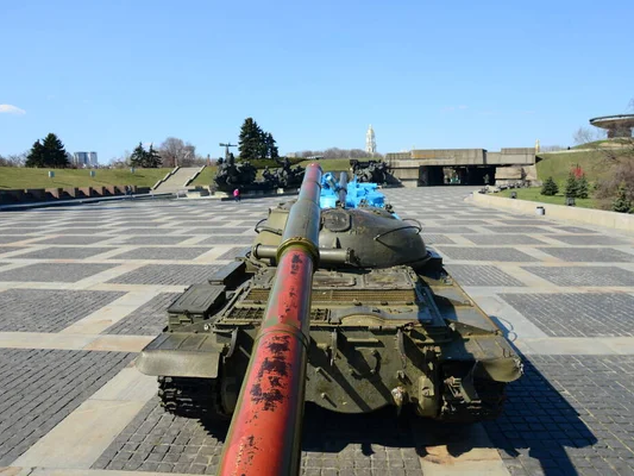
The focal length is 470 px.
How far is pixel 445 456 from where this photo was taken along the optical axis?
15.0ft

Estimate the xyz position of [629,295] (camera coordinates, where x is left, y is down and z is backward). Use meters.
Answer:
(-6.73, 1.24, -10.09)

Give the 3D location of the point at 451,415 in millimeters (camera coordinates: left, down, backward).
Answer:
(-1249, 1652, -4357)

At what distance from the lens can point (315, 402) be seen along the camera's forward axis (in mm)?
4250

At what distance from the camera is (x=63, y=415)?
17.6 feet

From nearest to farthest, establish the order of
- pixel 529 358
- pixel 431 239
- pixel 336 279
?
pixel 336 279, pixel 529 358, pixel 431 239

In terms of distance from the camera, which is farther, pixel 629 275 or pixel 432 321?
pixel 629 275

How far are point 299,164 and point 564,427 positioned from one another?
5711 centimetres

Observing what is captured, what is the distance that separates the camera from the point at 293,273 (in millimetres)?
2496

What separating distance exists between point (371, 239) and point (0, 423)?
192 inches

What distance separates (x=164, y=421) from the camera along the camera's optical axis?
5.23 m

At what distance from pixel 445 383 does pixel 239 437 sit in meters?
2.98

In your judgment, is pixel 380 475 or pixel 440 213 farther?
pixel 440 213

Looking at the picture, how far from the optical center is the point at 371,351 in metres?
4.24

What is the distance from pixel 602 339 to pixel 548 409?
113 inches

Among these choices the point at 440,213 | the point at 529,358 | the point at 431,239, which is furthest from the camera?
the point at 440,213

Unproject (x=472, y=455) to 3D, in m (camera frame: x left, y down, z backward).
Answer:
(-1.53, 2.13, -4.60)

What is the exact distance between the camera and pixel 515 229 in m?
21.1

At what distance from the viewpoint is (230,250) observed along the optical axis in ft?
53.2

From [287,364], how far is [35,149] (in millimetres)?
72683

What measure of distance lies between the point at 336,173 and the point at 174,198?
122 ft

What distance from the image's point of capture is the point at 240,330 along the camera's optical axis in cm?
441

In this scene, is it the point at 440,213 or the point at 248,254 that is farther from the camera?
the point at 440,213
